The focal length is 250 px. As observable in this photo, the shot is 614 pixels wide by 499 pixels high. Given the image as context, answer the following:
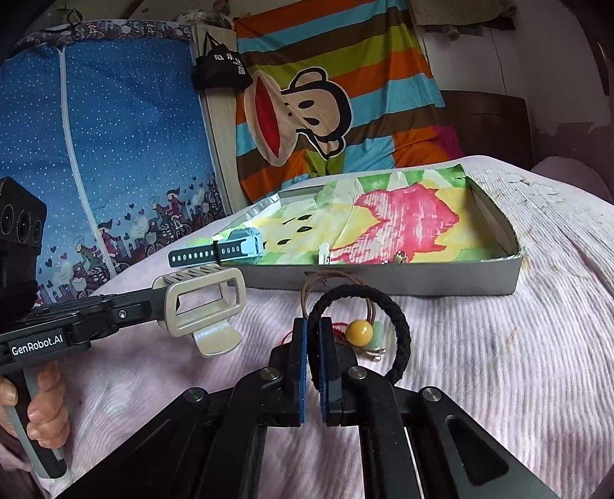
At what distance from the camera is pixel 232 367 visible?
0.559ft

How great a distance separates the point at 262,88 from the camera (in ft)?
4.270

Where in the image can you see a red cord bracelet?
(337,330)

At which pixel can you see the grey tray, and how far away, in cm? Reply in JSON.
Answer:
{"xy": [425, 279], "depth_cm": 16.0}

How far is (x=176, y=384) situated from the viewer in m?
0.158

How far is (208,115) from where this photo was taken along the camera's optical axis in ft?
3.889

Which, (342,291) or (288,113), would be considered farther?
(288,113)

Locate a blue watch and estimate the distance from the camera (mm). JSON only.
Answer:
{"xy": [229, 249], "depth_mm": 250}

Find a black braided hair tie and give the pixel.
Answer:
[389, 308]

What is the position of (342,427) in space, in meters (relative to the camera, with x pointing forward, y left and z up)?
(0.108, -0.020, -0.098)

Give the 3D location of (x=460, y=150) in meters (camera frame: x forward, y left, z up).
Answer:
(1.135, -0.888, 0.588)

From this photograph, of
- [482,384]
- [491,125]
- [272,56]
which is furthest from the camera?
[272,56]

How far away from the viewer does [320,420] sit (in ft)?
0.380

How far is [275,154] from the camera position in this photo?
1328mm

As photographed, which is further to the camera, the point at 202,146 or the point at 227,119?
the point at 227,119

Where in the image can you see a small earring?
(399, 256)

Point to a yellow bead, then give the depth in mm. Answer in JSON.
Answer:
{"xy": [359, 332], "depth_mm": 147}

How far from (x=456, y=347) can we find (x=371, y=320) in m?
0.062

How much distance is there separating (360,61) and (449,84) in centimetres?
58.8

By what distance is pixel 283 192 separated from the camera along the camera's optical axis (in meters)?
0.457

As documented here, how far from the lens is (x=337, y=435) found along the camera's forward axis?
0.105 m

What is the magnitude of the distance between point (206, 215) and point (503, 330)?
126.3 centimetres

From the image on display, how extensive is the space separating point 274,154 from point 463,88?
51.35 inches
